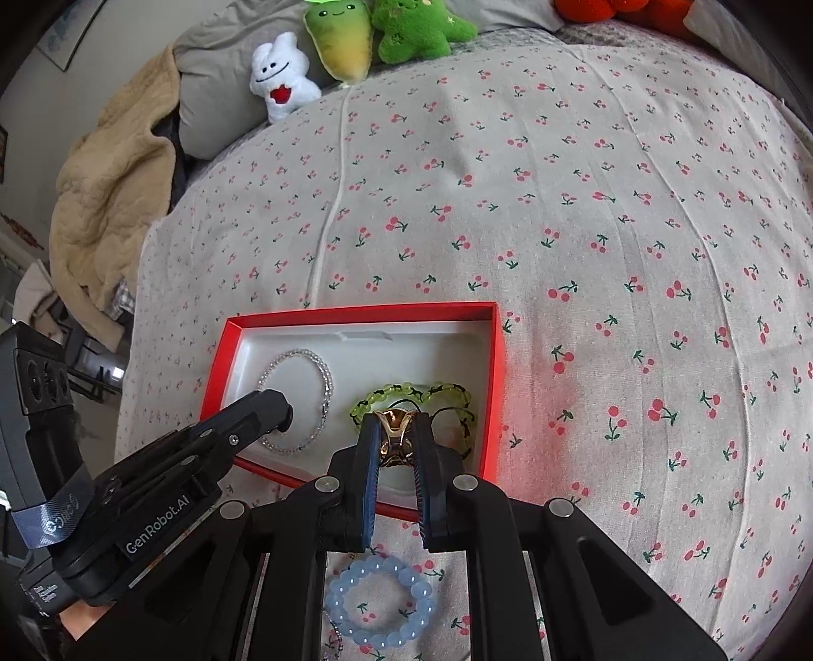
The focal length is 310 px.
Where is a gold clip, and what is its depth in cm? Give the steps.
Pixel: (396, 448)
Endpoints: (394, 408), (398, 465)
Size in the image = √((398 - 394)² + (465 - 408)²) = 57 px
Actual size ≈ 2.4 cm
Distance = focal length × actual size / size in the image = 310 × 2.4 / 57 = 13.1 cm
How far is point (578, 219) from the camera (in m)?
0.169
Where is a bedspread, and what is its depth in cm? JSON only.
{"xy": [625, 196], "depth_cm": 16.4}
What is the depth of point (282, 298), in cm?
25.8
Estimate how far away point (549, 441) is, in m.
0.142
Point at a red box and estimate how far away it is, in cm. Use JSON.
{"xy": [407, 313], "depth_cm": 14.9}
